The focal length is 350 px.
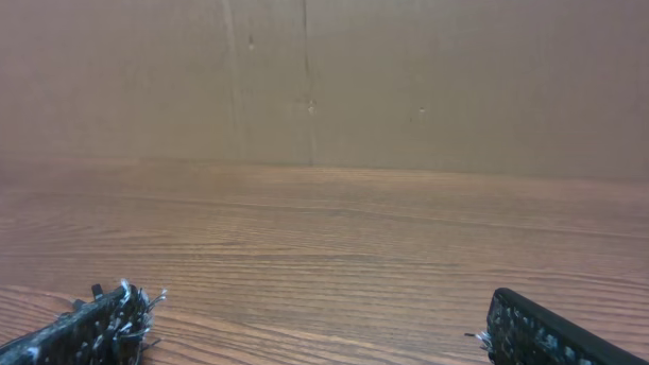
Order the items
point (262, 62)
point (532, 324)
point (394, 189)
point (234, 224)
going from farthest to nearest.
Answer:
point (262, 62), point (394, 189), point (234, 224), point (532, 324)

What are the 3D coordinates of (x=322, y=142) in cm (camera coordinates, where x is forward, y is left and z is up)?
(64.1, 0.4, 7.4)

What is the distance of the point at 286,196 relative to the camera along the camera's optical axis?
0.55 meters

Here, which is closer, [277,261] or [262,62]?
[277,261]

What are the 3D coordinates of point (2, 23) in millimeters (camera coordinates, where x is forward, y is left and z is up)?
(682, 648, 320)

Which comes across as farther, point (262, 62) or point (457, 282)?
point (262, 62)

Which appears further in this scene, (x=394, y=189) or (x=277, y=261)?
(x=394, y=189)

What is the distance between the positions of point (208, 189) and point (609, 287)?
0.55 m

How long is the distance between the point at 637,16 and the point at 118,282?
2.441 feet

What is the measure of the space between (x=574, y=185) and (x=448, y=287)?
0.34m

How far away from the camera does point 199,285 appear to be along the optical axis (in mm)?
375

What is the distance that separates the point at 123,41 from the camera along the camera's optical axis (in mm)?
641

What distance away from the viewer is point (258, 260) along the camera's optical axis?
410 millimetres

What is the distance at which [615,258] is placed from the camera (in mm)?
384

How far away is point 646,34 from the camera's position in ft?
1.55

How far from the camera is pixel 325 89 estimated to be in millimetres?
599

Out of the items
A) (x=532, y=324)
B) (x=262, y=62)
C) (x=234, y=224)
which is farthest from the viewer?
(x=262, y=62)

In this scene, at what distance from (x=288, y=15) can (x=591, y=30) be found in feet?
1.47

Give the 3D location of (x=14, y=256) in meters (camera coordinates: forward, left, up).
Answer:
(0.439, 0.400, -0.095)

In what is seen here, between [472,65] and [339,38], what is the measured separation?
214mm

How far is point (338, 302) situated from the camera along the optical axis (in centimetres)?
34.5

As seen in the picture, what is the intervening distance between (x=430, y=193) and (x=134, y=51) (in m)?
0.60

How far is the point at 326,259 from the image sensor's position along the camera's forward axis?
0.41m
